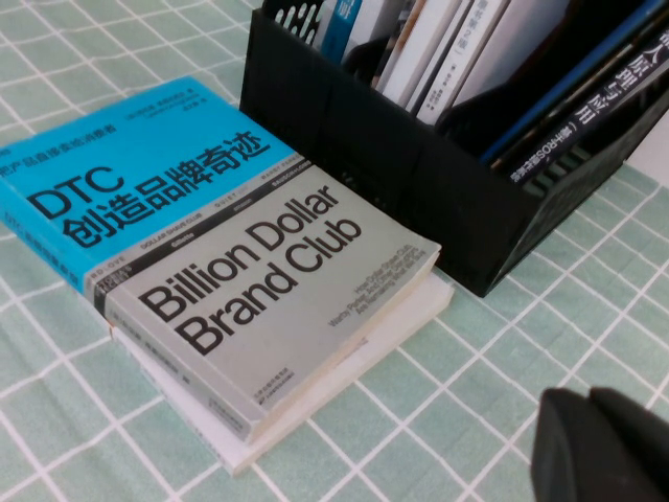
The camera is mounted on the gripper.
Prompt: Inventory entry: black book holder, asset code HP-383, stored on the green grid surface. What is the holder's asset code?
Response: The holder's asset code is HP-383.

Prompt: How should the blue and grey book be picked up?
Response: Grip it firmly across its spine and opposite edge so the cover doesn't flap open.

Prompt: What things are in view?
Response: A blue and grey book on top of another book, a black holder with several books in it, a green tiled-pattern surface, and part of a dark gripper.

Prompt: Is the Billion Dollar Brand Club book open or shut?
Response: Shut, lying flat

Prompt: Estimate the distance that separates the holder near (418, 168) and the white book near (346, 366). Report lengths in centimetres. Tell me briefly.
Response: That's roughly 12.9 cm.

